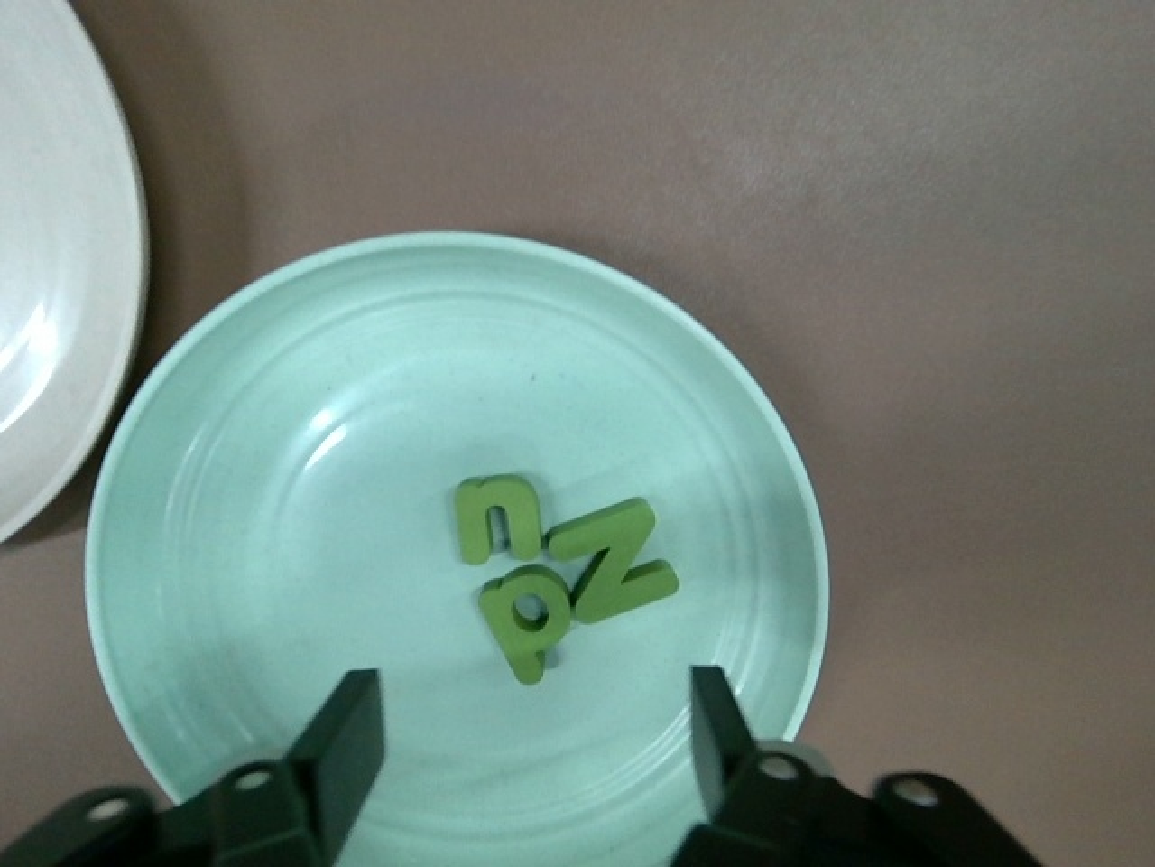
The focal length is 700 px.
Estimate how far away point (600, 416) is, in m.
0.20
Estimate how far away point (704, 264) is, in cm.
19.8
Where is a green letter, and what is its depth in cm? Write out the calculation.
Position in the image: (610, 587)
Endpoints: (595, 513), (629, 609)
Apparent span = √((629 − 595)² + (609 − 513)²) = 102 px
True span ≈ 3.0 cm
Depth = focal length × true span ÷ apparent span = 700 × 3.0 ÷ 102 = 20.6 cm
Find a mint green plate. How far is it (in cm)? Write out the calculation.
Position in the image: (275, 531)
Endpoints: (89, 550), (823, 550)
Apparent span = 823 − 89 = 734 px
True span ≈ 19.5 cm
Depth = focal length × true span ÷ apparent span = 700 × 19.5 ÷ 734 = 18.6 cm
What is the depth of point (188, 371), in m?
0.18
